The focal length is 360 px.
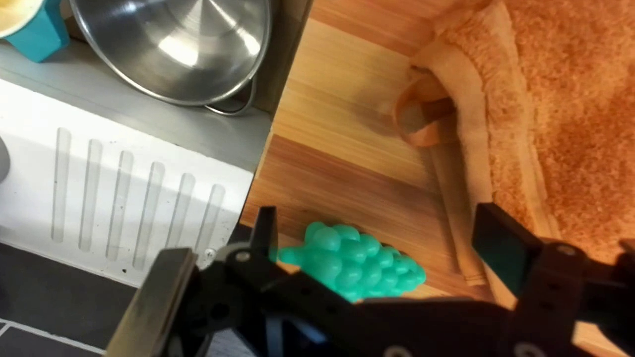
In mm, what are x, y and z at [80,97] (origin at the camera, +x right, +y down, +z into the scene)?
(-137, -47, 211)

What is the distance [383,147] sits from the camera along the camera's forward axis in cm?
19.2

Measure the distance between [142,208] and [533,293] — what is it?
21.0 centimetres

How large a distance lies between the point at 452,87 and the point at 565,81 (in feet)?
0.17

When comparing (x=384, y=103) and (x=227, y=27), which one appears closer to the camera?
(x=384, y=103)

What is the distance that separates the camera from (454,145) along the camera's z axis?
173mm

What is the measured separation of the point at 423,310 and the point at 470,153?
0.09 metres

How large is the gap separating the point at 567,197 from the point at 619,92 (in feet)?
0.16

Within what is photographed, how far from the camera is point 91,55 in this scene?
0.26m

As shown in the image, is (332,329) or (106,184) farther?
(106,184)

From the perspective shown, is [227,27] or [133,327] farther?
[227,27]

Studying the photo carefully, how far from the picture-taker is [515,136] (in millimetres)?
158

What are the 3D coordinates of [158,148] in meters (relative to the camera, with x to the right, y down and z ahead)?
(-0.090, -0.017, 0.207)

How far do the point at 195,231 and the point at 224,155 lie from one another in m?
0.05

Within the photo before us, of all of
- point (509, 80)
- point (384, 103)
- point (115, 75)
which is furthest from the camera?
point (115, 75)

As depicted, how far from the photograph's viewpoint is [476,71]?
5.49 inches

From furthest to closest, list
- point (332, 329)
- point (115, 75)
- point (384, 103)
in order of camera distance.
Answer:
point (115, 75) > point (384, 103) > point (332, 329)

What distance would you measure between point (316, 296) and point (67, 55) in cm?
26.1

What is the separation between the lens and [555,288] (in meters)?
0.09

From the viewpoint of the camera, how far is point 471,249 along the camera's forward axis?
199 millimetres

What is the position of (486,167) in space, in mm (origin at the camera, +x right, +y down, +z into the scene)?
(75, -5, 160)

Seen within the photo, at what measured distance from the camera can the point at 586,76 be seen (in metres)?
0.15

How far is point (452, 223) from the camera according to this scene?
0.20 m
